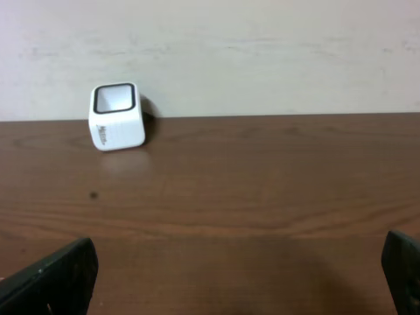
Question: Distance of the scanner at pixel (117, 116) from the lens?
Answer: 19.5 inches

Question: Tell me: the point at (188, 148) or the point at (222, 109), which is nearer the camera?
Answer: the point at (188, 148)

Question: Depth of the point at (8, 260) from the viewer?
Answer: 12.8 inches

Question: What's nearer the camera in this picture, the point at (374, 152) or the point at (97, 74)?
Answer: the point at (374, 152)

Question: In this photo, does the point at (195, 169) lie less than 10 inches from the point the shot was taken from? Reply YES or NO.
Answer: NO

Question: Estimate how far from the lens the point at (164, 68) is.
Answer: 22.9 inches

